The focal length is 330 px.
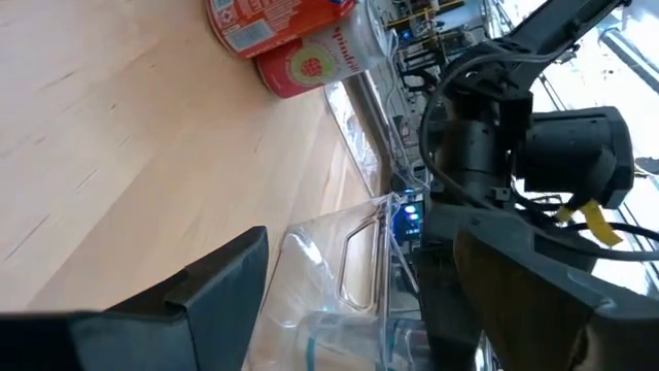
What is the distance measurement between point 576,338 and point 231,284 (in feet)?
0.23

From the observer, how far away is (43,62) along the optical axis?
158mm

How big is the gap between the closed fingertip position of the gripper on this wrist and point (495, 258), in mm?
41

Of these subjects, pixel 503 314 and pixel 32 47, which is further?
pixel 32 47

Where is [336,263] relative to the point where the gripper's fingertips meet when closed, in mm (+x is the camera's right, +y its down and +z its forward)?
(-3, 50, 176)

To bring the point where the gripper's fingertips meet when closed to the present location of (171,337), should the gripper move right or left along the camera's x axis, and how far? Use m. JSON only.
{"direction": "left", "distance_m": 0.035}

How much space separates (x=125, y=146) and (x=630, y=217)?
172.18 inches

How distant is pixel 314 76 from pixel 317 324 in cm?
21.8

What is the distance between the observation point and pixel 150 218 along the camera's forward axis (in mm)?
193

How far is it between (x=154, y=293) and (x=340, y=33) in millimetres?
271

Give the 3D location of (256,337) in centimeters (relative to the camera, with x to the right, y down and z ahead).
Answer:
(-5.4, 11.9, 25.5)

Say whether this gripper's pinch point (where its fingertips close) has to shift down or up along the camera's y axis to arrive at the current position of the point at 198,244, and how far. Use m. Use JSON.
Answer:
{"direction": "down", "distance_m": 0.023}

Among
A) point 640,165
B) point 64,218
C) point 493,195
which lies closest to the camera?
point 64,218

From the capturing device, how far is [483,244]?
0.09 m

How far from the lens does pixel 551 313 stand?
0.217 feet

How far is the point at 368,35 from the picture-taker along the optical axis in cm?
28.8

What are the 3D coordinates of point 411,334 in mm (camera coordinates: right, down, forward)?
(55, 100, 219)

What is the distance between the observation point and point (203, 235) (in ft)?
0.74

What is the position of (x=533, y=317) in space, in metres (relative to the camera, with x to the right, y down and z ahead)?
(0.044, 0.029, 0.071)

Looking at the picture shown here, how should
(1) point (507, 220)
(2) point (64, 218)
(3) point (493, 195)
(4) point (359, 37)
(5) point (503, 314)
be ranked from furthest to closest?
(4) point (359, 37), (3) point (493, 195), (1) point (507, 220), (2) point (64, 218), (5) point (503, 314)

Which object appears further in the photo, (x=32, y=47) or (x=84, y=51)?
(x=84, y=51)

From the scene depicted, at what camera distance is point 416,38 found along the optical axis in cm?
401.9

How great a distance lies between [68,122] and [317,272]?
0.661 feet

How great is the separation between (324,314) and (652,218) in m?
4.23

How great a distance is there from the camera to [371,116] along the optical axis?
2.190 feet

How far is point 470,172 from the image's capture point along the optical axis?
26.0cm

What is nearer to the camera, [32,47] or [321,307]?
[32,47]
